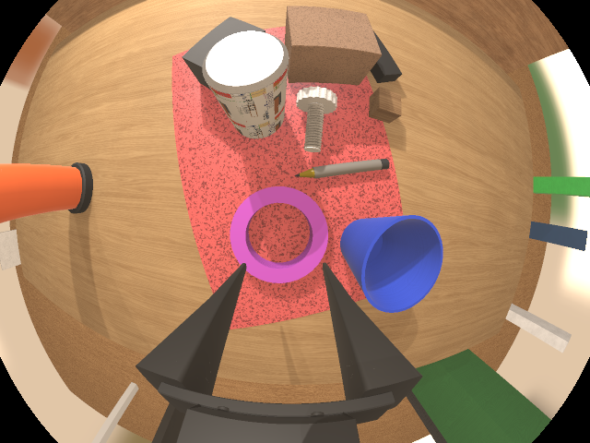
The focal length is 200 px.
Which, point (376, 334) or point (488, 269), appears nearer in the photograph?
point (376, 334)

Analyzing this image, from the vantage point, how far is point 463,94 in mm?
246

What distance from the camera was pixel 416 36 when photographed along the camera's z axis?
0.741 feet

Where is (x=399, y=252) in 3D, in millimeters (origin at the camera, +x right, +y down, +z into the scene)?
(126, 37, 220)

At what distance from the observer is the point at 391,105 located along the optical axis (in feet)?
0.678

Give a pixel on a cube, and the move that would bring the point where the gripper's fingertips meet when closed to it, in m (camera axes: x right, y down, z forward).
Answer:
[384, 105], offset (0.122, -0.184, 0.031)

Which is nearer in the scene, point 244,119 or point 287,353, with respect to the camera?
point 244,119

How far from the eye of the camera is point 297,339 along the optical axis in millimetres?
269

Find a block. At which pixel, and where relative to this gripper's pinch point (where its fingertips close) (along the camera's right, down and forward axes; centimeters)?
(384, 65), offset (13.7, -26.0, 3.2)

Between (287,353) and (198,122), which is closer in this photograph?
(198,122)

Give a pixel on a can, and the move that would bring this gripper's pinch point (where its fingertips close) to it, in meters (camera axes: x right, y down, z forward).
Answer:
[249, 80], offset (-0.021, -0.134, -0.064)

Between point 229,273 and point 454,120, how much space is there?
0.447m

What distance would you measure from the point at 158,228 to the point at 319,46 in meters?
0.298

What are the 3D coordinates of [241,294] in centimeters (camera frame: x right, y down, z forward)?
(-7.3, 9.9, 25.3)

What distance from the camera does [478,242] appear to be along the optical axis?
0.282m

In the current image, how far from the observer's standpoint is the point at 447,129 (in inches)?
9.89

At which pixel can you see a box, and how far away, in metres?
(329,45), 0.151 metres

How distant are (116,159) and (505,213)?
774mm

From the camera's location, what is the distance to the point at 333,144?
0.240 metres

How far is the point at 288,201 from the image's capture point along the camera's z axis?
0.723 ft

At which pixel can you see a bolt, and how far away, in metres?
[315, 113], 0.203 metres

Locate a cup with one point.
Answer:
[394,259]

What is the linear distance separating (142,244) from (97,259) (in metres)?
0.131
